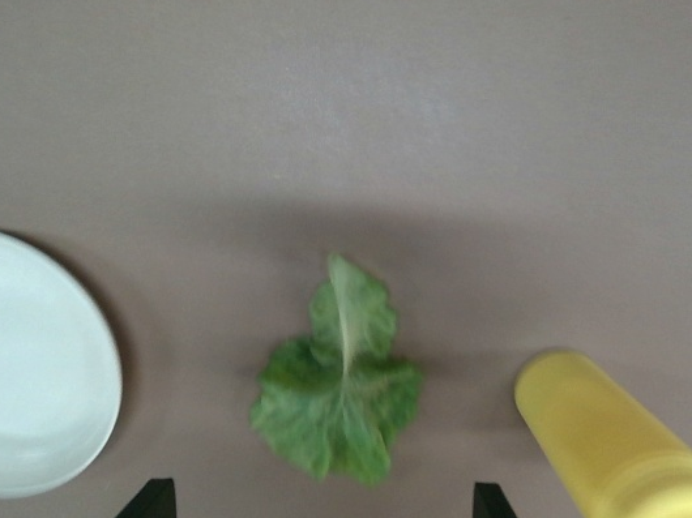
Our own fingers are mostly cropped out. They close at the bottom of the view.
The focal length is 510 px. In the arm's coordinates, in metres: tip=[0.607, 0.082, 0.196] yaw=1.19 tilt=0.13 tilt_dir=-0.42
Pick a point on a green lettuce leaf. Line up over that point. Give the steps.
Green lettuce leaf: pixel (330, 410)
Where the gripper would land: (344, 332)
Offset right in the picture ≈ -0.011 m
Offset up in the picture ≈ -0.058 m
Picture right, in the arm's axes = (cos(yaw), sin(yaw)) = (cos(1.19), sin(1.19)) = (0.372, 0.928)
Picture up, in the arm's axes = (-sin(yaw), cos(yaw)) = (-0.928, 0.372)
Move = offset right × picture right + offset up × picture up = -0.011 × (0.372, 0.928) + (-0.058) × (-0.928, 0.372) = (0.050, -0.032) m
Goal = tip + move = (0.607, 0.082) + (0.050, -0.032) = (0.657, 0.050) m
Distance to move = √(0.050² + (-0.032)²) = 0.059 m
Lined up before moving (within 0.02 m)? 0.059 ≥ 0.02, so no
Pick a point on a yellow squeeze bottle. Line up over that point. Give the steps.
Yellow squeeze bottle: pixel (662, 512)
Where the gripper would land: (344, 332)
Offset right in the picture ≈ 0.136 m
Offset up in the picture ≈ -0.037 m
Picture right, in the arm's axes = (cos(yaw), sin(yaw)) = (cos(1.19), sin(1.19)) = (0.372, 0.928)
Picture up, in the arm's axes = (-sin(yaw), cos(yaw)) = (-0.928, 0.372)
Move = offset right × picture right + offset up × picture up = 0.136 × (0.372, 0.928) + (-0.037) × (-0.928, 0.372) = (0.085, 0.112) m
Goal = tip + move = (0.607, 0.082) + (0.085, 0.112) = (0.692, 0.194) m
Distance to move = √(0.085² + 0.112²) = 0.141 m
Lined up before moving (within 0.02 m)? 0.141 ≥ 0.02, so no
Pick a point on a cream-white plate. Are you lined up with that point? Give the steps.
Cream-white plate: pixel (29, 354)
Where the gripper would land: (344, 332)
Offset right in the picture ≈ -0.226 m
Offset up in the picture ≈ -0.016 m
Picture right, in the arm's axes = (cos(yaw), sin(yaw)) = (cos(1.19), sin(1.19)) = (0.372, 0.928)
Picture up, in the arm's axes = (-sin(yaw), cos(yaw)) = (-0.928, 0.372)
Move = offset right × picture right + offset up × picture up = -0.226 × (0.372, 0.928) + (-0.016) × (-0.928, 0.372) = (-0.069, -0.216) m
Goal = tip + move = (0.607, 0.082) + (-0.069, -0.216) = (0.538, -0.134) m
Distance to move = √((-0.069)² + (-0.216)²) = 0.227 m
Lined up (within 0.02 m)? 0.227 ≥ 0.02, so no
